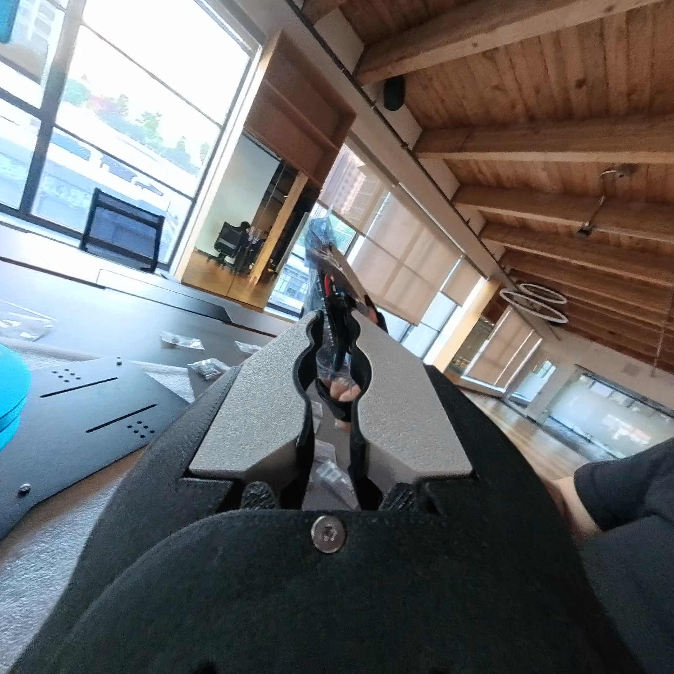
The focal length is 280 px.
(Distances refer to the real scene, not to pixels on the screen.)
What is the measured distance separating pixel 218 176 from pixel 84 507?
3.163 meters

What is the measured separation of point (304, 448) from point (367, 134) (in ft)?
13.752

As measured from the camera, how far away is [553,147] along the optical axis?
8.540 ft

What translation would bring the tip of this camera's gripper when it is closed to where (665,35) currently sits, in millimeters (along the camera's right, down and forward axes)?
(1997, -1819, 1566)

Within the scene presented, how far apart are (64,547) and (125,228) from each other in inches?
97.51

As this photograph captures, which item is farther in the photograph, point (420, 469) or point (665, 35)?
point (665, 35)

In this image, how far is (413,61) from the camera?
2.473 m

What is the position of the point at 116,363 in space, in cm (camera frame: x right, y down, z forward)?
(-25.5, 3.1, 32.7)

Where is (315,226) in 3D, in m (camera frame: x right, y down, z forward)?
(-0.012, -0.062, 0.159)

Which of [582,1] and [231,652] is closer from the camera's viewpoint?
[231,652]

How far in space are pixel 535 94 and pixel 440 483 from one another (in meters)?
3.710

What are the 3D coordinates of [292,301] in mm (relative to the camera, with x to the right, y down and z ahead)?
(-697, -554, 4441)

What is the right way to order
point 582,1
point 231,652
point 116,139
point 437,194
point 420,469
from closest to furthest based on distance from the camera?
point 231,652, point 420,469, point 582,1, point 116,139, point 437,194

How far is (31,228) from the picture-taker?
240.2 centimetres

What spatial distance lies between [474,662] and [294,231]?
3.481m

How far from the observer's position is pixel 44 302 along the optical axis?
1.239 ft

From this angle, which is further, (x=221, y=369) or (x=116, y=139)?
(x=116, y=139)

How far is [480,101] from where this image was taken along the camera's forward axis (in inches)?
113.88

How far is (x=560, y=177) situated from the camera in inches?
130.02

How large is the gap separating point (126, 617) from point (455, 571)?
5.0cm

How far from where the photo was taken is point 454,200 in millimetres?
4627

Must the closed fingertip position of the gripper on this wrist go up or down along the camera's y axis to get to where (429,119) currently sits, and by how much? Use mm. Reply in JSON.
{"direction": "up", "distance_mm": 2719}

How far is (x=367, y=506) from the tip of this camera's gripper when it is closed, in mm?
268

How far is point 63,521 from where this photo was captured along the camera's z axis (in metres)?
0.180

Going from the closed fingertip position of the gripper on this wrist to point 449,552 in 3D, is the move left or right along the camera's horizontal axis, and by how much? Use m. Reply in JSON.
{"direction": "right", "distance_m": 0.020}

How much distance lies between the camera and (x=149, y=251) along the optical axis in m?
2.170

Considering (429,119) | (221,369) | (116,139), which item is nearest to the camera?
(221,369)
